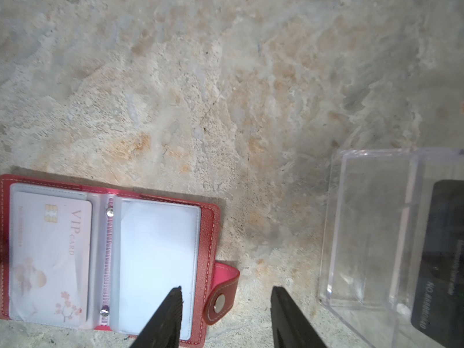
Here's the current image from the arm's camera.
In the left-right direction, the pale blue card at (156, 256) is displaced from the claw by 2.0 inches left.
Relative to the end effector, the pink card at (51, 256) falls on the left.
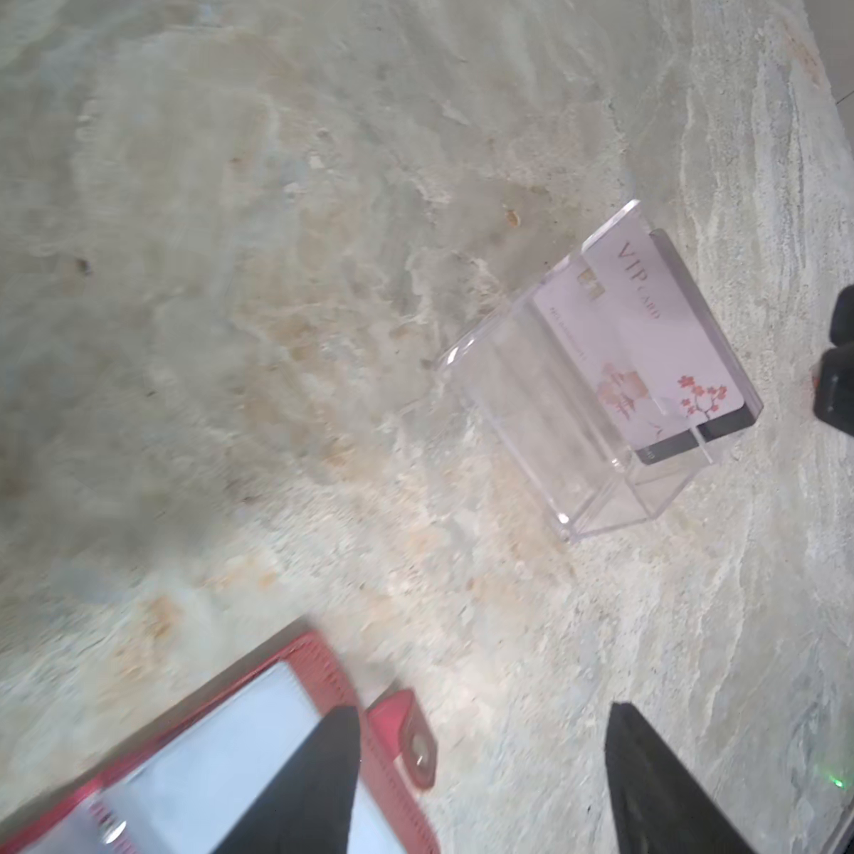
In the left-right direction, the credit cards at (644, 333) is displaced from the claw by 2.8 inches right.
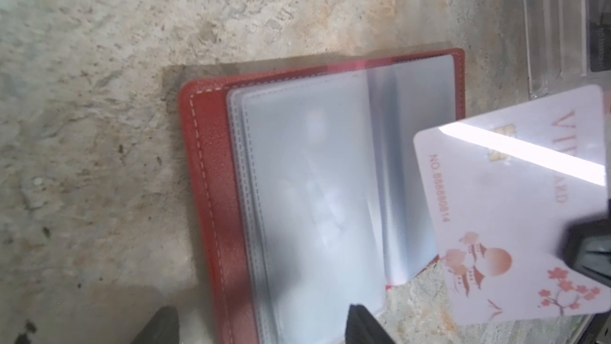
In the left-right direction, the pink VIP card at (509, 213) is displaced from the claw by 3.9 inches right.
